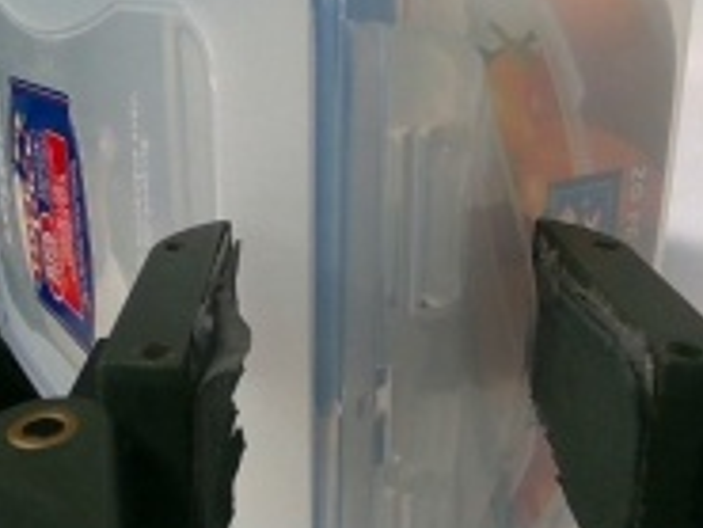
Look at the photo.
Find the depth of point <621, 290>. Roughly is fine. Tell me briefly.
The image puts point <621, 290> at a depth of 8 cm.
Is point <343, 434> in excess of 5.6 cm from the lens?
yes
From the camera, how far is point <1, 51>? Roughly is fine. Answer in a sentence.
The estimated depth of point <1, 51> from the camera is 22 cm.
For this image, is point <366, 434> less than 5 cm away from the camera?
no
